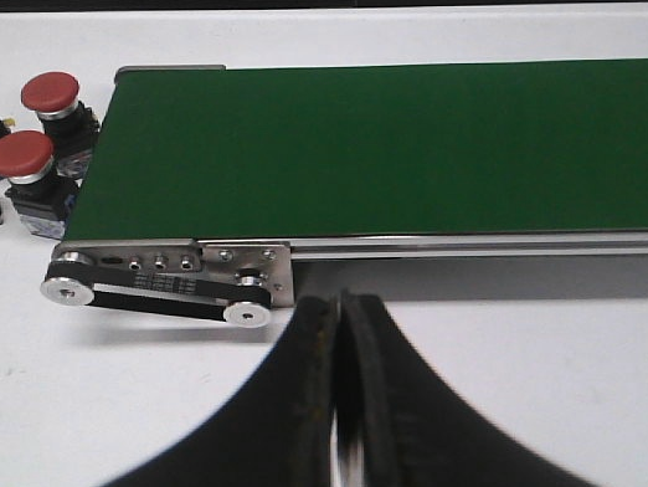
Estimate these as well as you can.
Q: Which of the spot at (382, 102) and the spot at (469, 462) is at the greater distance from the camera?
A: spot at (382, 102)
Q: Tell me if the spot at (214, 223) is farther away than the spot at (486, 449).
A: Yes
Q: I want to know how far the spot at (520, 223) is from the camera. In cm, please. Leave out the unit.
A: 34.4
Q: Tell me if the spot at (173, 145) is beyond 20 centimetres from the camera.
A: Yes
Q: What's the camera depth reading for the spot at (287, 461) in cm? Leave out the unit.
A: 6.7
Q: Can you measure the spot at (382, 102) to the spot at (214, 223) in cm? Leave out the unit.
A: 14.4
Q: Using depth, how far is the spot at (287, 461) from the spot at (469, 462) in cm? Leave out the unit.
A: 1.9
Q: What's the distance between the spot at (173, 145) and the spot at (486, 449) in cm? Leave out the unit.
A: 35.1
